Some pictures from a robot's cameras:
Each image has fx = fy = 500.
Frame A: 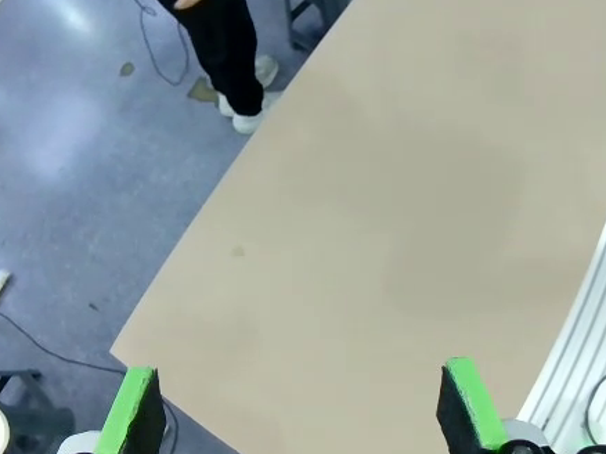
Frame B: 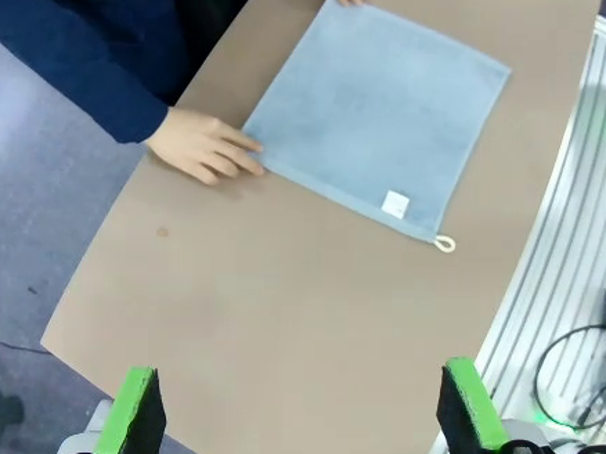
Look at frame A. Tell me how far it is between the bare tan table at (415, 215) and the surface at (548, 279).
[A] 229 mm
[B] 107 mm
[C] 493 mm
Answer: A
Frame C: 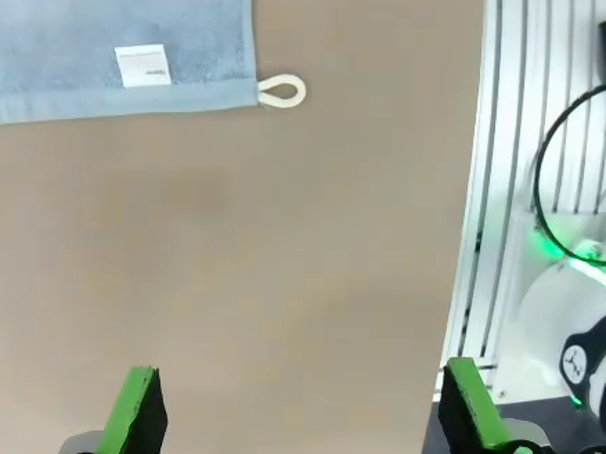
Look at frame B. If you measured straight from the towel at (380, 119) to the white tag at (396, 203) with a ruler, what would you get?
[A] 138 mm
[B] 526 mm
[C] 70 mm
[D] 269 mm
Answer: A
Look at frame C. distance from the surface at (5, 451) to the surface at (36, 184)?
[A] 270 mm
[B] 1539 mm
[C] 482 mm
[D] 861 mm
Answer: A
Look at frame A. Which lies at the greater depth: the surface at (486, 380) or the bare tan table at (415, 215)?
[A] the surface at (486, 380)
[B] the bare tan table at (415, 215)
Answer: B
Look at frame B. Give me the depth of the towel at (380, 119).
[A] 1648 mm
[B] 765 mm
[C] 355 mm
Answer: B
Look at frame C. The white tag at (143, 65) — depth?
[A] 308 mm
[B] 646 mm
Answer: A
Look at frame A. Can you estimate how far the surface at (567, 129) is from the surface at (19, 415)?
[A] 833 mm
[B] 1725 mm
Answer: B
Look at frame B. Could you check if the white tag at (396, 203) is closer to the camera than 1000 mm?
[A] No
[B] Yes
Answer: B
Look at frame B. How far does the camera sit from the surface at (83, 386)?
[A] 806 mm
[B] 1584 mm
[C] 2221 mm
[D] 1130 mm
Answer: B
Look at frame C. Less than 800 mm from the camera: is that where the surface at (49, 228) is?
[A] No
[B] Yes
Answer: B
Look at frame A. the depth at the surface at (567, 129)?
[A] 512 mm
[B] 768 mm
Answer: B
